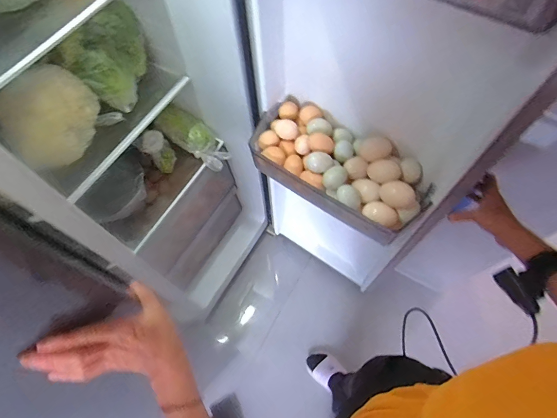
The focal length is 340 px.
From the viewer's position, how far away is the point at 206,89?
0.86 metres

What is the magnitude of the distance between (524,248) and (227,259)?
102.7 centimetres

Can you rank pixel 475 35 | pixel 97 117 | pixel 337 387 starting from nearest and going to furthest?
1. pixel 475 35
2. pixel 97 117
3. pixel 337 387

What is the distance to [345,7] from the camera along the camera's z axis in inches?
19.36

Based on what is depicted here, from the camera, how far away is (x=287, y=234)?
1.36 m

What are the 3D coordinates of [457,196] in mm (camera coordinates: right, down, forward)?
(337, -23, 644)

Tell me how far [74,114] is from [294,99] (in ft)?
1.48

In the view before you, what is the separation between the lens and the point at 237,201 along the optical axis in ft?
4.43

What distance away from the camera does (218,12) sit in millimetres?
643

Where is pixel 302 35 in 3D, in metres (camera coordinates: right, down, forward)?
(0.042, -0.303, 0.596)

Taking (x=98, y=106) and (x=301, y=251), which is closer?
(x=98, y=106)

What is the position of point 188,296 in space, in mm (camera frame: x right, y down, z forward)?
(-321, 314, 1227)

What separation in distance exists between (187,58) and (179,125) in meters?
0.21

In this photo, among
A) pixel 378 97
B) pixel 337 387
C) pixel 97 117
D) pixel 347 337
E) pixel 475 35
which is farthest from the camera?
pixel 347 337

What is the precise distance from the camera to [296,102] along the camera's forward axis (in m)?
0.74

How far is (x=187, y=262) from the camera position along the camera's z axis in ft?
3.94

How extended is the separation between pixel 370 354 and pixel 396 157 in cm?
86.7

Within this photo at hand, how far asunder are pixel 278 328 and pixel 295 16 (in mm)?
1094

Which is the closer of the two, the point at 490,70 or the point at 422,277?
the point at 490,70

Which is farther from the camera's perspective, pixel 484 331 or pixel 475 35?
pixel 484 331

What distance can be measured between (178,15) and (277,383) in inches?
47.12

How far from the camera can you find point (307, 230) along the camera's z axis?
4.267 feet

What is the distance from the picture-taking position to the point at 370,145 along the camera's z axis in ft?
2.15
